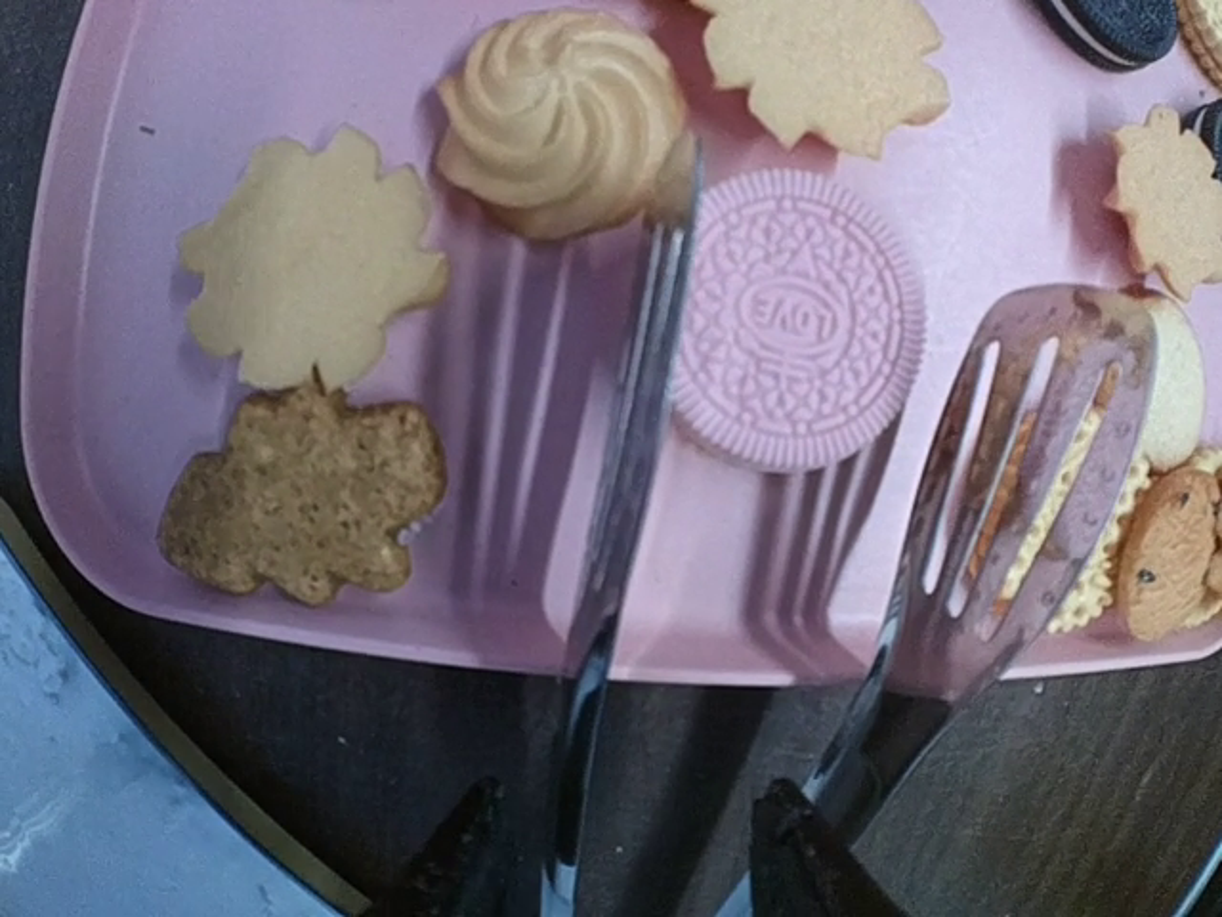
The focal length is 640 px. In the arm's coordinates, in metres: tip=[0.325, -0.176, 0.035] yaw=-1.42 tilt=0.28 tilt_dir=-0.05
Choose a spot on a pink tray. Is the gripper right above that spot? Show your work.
Pink tray: at (176, 86)
Spot straight below the gripper: (627, 724)
Gap right in the picture ≈ -0.088 m
Gap up in the picture ≈ 0.128 m
Picture right, in the arm's axes = (cos(yaw), sin(yaw)) = (cos(-1.42), sin(-1.42)) = (0.150, -0.989)
Picture up, in the arm's axes = (-sin(yaw), cos(yaw)) = (0.989, 0.150)
Move = gap right × picture right + gap up × picture up = -0.088 × (0.150, -0.989) + 0.128 × (0.989, 0.150) = (0.113, 0.106) m
Goal = tip + move = (0.325, -0.176) + (0.113, 0.106) = (0.438, -0.070) m
Distance to move = √(0.113² + 0.106²) = 0.155 m
Lined up (within 0.02 m)? 0.155 ≥ 0.02, so no
